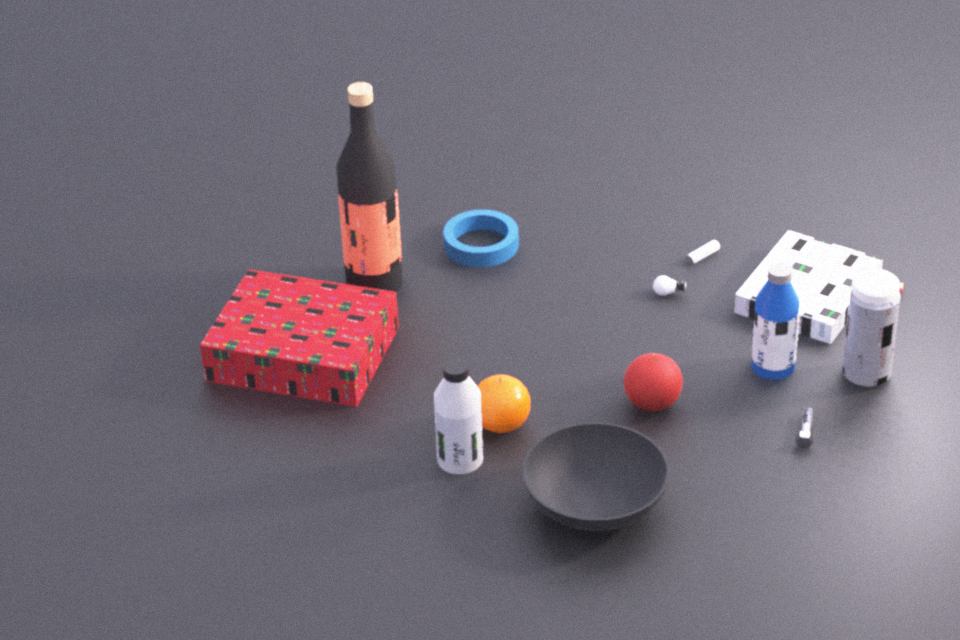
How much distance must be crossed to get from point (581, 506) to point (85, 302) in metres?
0.769

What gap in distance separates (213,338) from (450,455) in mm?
358

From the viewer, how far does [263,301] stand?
268.0cm

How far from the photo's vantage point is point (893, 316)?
2537 millimetres

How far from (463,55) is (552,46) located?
0.462ft

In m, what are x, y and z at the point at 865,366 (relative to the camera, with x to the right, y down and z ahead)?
(0.473, 0.057, 2.575)

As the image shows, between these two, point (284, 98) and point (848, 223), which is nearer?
point (848, 223)

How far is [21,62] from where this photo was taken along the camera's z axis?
3.295 m

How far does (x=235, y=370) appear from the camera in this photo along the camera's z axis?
8.600 feet

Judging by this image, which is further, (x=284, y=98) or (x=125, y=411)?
(x=284, y=98)

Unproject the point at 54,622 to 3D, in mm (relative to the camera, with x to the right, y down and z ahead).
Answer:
(-470, 334, 2320)

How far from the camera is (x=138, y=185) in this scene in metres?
3.008

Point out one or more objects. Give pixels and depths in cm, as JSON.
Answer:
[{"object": "box", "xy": [300, 337], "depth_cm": 261.9}]

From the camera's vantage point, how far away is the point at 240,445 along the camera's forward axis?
2.548 m

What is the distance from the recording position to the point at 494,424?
2.520 m

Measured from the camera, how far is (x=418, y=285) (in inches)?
110.11

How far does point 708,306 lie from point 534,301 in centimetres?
22.8

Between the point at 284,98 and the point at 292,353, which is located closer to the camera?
the point at 292,353
